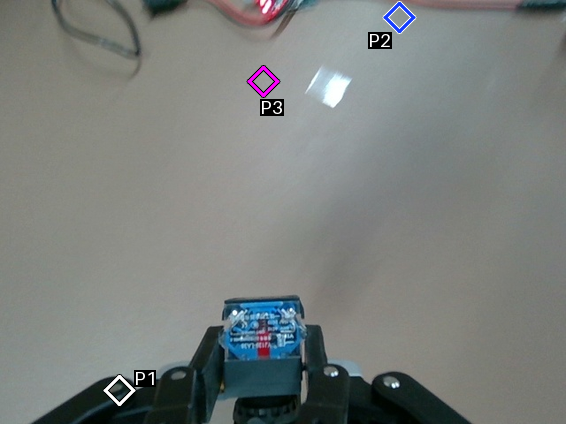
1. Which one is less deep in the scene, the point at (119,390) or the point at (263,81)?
Of the point at (119,390) and the point at (263,81), the one in front from the camera's view is the point at (119,390).
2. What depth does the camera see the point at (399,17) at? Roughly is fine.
The estimated depth of the point at (399,17) from the camera is 32 cm.
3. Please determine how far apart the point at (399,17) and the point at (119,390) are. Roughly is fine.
In the real scene, the point at (399,17) and the point at (119,390) are separated by 35 cm, point to point.
